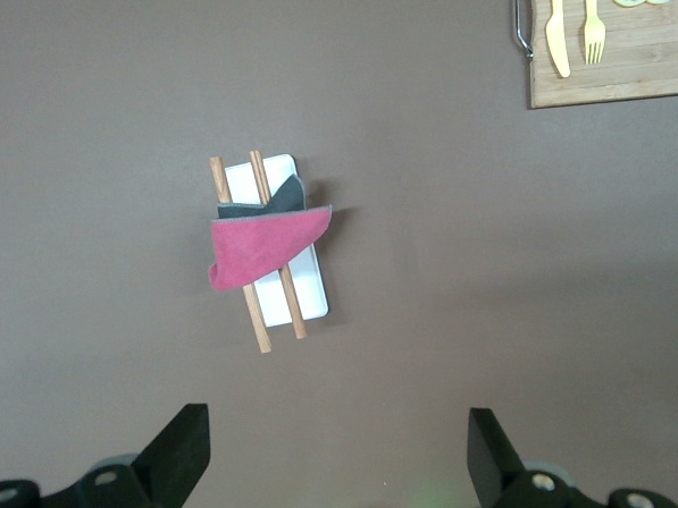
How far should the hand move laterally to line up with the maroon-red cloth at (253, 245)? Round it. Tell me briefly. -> Close to 5 inches left.
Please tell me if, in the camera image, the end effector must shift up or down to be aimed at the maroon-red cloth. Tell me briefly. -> Up from the camera's view.
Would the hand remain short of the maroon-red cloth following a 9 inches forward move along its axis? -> Yes
